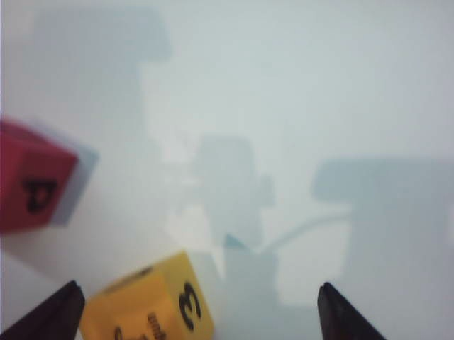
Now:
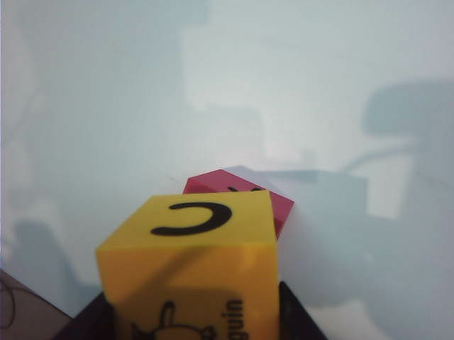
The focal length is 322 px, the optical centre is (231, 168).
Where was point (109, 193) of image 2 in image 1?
out of view
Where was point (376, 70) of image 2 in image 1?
[143, 31]
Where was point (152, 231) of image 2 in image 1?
on the gripper
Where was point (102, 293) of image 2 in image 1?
on the gripper
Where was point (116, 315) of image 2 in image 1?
on the gripper
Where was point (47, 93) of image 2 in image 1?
out of view
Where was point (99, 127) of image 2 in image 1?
out of view
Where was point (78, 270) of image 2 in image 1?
out of view
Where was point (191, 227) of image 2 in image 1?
on the gripper
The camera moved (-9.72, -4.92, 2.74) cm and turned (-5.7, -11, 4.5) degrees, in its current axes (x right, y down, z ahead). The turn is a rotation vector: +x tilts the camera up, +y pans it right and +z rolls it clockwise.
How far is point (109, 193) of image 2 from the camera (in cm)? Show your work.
Match in image 1: out of view, so can't triangulate
Depth by eye ≈ 22.8 cm
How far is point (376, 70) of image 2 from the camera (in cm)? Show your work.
Match in image 1: (143, 31)
Lens distortion: small
Without the rotation = (143, 31) rotated by (5.7, 11, -4.5) degrees = (193, 2)
Disparity in x = 193 − 376 = -183 px
Pixels from centre = 193 − 231 = -38 px
Depth = (focal length × move right − pixels from centre × move ahead) ÷ disparity = (322 × (-9.72) − (-38) × 2.74) ÷ (-183) = (-3129.84 − (-104.12)) ÷ (-183) = -3025.72 ÷ (-183) = 16.5 cm
